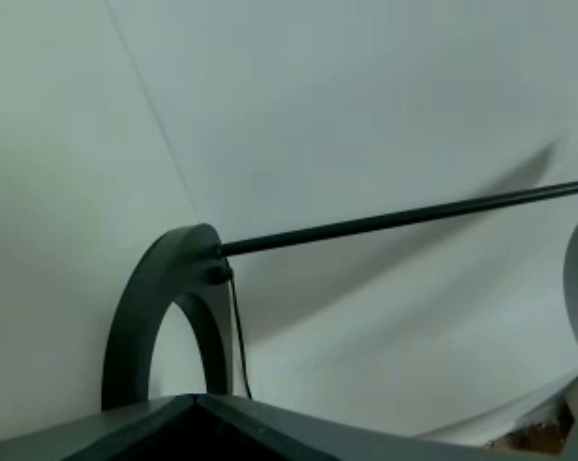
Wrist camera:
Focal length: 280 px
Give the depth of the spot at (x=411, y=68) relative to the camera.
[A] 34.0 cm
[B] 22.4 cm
[B] 22.4 cm
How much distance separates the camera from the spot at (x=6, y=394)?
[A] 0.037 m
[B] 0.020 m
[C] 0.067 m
[A] 0.037 m
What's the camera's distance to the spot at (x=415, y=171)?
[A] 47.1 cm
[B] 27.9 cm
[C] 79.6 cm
[B] 27.9 cm
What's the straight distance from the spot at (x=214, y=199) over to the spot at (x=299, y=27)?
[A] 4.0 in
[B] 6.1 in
[B] 6.1 in
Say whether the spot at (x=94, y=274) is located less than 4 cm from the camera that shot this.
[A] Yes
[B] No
[B] No
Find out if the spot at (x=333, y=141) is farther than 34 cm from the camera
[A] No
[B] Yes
[A] No
